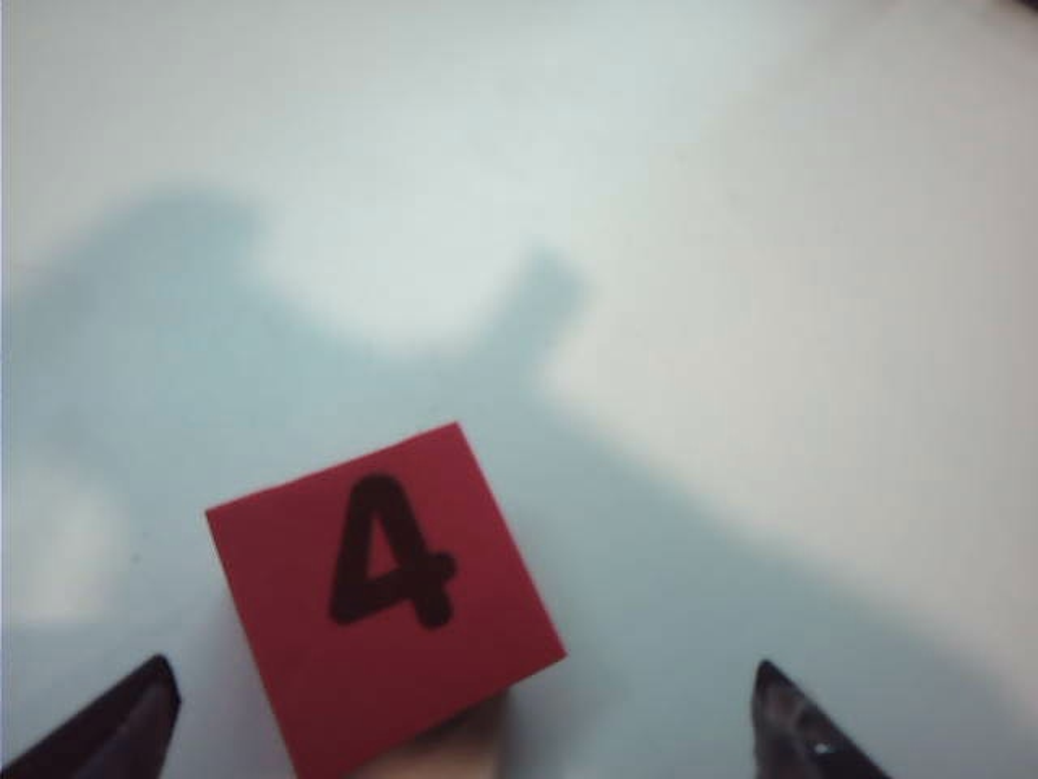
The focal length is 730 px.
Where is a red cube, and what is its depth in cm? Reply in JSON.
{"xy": [391, 609], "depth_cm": 13.1}
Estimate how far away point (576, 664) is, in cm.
18.4
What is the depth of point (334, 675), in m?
0.124
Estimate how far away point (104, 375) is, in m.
0.187
